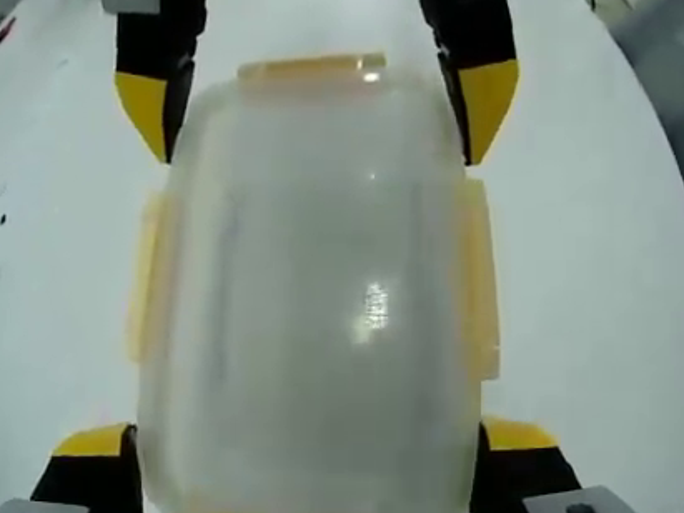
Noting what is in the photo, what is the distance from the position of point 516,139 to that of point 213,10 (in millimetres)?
291

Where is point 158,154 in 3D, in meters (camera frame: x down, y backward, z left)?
(-0.044, -0.130, 0.076)

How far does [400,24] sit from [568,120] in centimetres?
14.8

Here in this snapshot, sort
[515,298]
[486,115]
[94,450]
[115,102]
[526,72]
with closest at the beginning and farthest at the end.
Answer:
[94,450] < [486,115] < [515,298] < [526,72] < [115,102]

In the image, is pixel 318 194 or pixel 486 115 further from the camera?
pixel 318 194

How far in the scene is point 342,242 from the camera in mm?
147

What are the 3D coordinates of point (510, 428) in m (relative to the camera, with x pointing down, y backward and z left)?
(0.052, -0.092, -0.054)

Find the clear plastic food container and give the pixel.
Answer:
(308, 312)

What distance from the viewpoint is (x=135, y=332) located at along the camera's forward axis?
181 mm

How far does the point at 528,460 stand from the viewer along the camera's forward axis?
0.243 feet

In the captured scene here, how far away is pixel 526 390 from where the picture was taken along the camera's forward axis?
157mm

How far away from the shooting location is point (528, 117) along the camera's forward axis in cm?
20.3

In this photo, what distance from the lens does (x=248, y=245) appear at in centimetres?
15.0

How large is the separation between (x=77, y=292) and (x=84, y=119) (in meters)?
0.168

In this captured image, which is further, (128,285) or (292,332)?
(128,285)

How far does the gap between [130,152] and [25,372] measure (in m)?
0.192

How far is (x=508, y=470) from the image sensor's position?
0.236 feet

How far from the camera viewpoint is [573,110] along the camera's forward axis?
0.203 m
